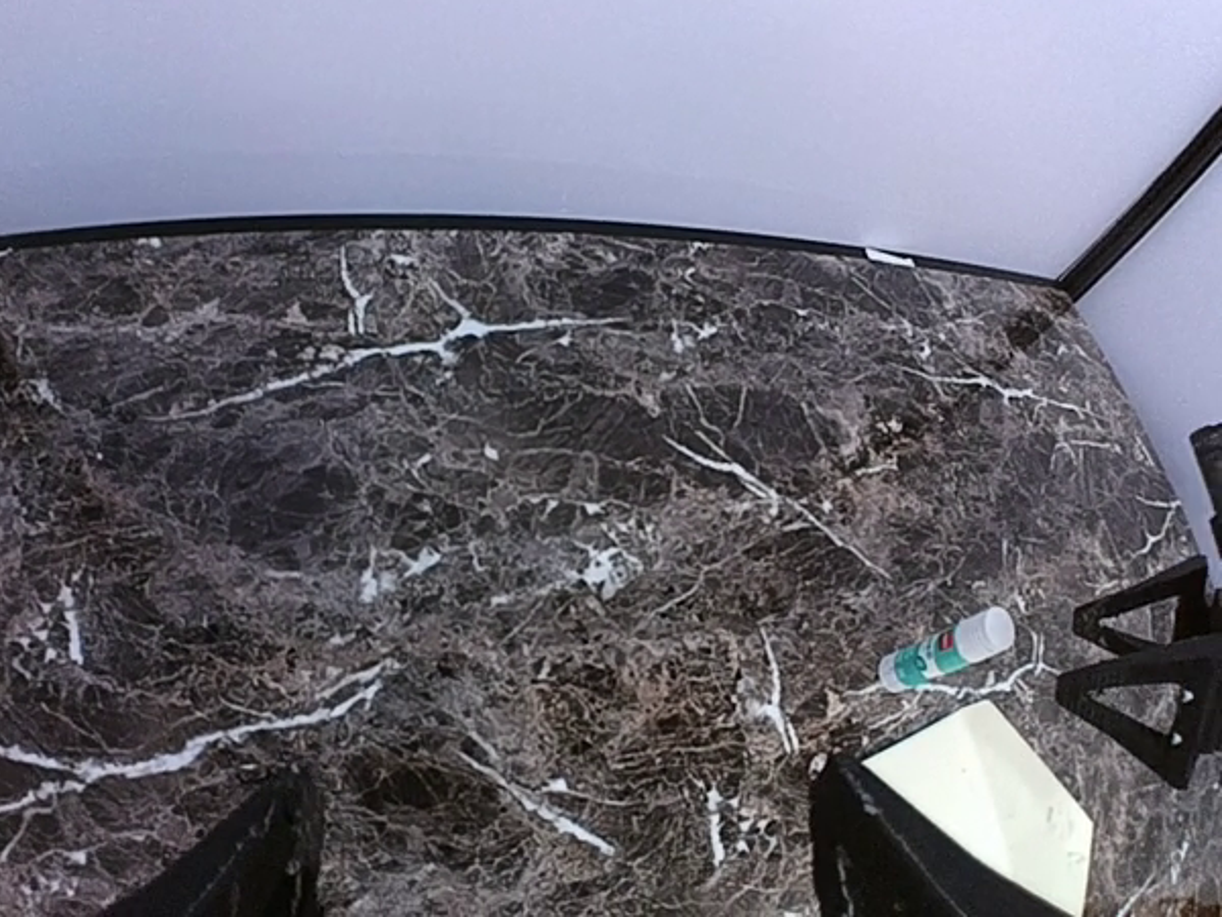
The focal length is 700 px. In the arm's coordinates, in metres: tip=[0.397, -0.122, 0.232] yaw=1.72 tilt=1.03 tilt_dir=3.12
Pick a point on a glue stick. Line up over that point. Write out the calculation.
Glue stick: pixel (980, 636)
Going straight down, the gripper lands at: (427, 828)
Gap right in the image: about 0.251 m
Gap up in the image: about 0.069 m
Image right, in the arm's axes = (cos(yaw), sin(yaw)) = (cos(1.72), sin(1.72)) = (-0.149, 0.989)
Image up, in the arm's axes = (-sin(yaw), cos(yaw)) = (-0.989, -0.149)
Move = gap right * image right + gap up * image up = 0.251 * (-0.149, 0.989) + 0.069 * (-0.989, -0.149) = (-0.106, 0.238) m
Target = tip + move = (0.397, -0.122) + (-0.106, 0.238) = (0.291, 0.116) m
Distance to move = sqrt((-0.106)^2 + 0.238^2) = 0.261 m
Already lined up (within 0.02 m)? 0.261 >= 0.02, so no
